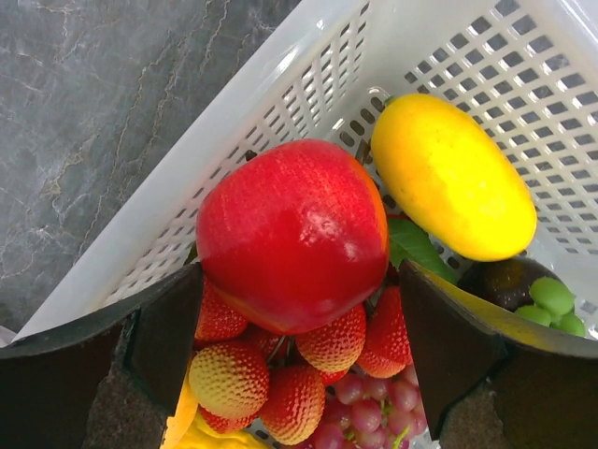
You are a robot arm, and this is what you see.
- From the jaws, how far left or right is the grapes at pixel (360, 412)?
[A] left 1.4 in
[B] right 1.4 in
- B
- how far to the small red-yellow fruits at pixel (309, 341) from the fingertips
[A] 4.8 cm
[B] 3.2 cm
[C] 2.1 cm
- A
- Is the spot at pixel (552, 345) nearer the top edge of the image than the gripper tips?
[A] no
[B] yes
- A
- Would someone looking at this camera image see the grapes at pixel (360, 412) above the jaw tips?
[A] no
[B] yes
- A
